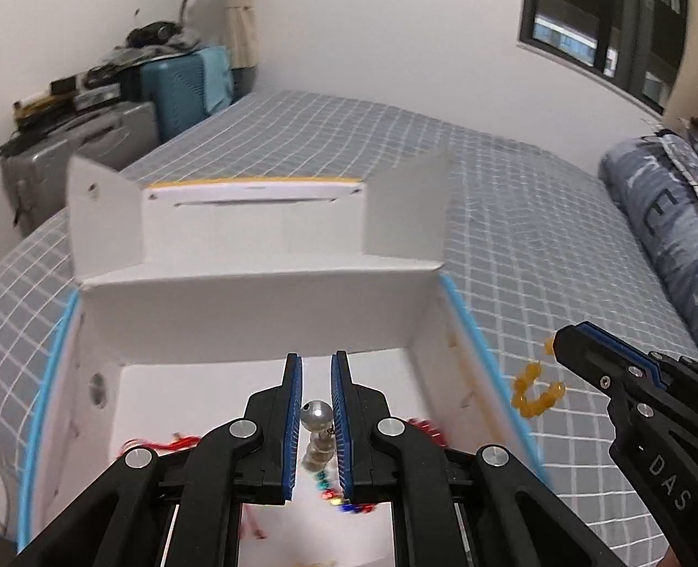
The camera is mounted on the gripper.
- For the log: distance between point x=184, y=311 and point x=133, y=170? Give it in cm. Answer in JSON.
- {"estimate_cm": 61.7}
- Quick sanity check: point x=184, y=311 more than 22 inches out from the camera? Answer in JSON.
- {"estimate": false}
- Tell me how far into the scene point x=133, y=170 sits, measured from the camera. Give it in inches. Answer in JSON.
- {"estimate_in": 26.0}
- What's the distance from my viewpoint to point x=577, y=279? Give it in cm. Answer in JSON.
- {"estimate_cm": 58.8}
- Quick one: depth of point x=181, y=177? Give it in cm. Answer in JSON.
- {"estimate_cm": 65.0}
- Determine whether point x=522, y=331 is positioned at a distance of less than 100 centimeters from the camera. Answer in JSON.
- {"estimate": true}
